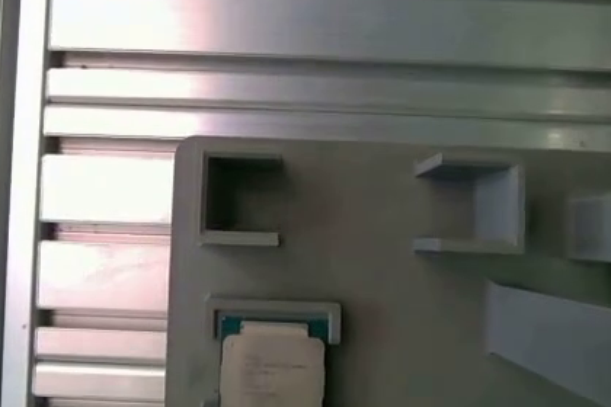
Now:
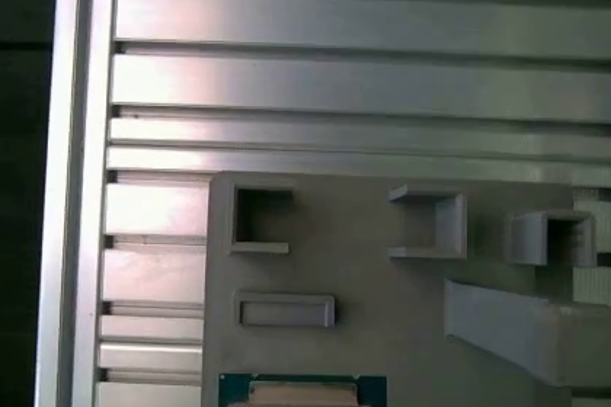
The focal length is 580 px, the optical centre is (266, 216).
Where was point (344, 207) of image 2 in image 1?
[353, 184]
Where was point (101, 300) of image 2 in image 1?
[37, 307]
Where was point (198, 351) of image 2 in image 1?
[162, 374]
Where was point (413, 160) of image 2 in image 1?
[445, 124]
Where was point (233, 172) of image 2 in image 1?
[204, 137]
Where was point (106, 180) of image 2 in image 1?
[44, 151]
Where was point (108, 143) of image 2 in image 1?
[46, 101]
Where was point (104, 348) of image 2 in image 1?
[41, 370]
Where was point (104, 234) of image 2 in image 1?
[40, 221]
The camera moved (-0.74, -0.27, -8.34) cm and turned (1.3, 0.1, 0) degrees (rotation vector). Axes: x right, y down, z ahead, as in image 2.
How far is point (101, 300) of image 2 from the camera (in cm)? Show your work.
In image 1: (37, 307)
Lens distortion: small
Corrected for the turn = (37, 307) rotated by (-1.3, -0.1, 0) degrees = (35, 321)
Shift in x = 35 - 101 = -66 px
Pixels from centre = 35 - 266 = -231 px
Depth = (focal length × move right - pixels from centre × move ahead) / shift = (580 × (-0.74) - (-231) × (-8.34)) / (-66) = (-429.2 - 1926.54) / (-66) = -2355.74 / (-66) = 35.7 cm
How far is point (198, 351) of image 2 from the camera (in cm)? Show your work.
In image 1: (162, 374)
Lens distortion: small
Corrected for the turn = (162, 374) rotated by (-1.3, -0.1, 0) degrees = (160, 388)
Shift in x = 160 - 198 = -38 px
Pixels from centre = 160 - 266 = -106 px
Depth = (focal length × move right - pixels from centre × move ahead) / shift = (580 × (-0.74) - (-106) × (-8.34)) / (-38) = (-429.2 - 884.04) / (-38) = -1313.24 / (-38) = 34.6 cm
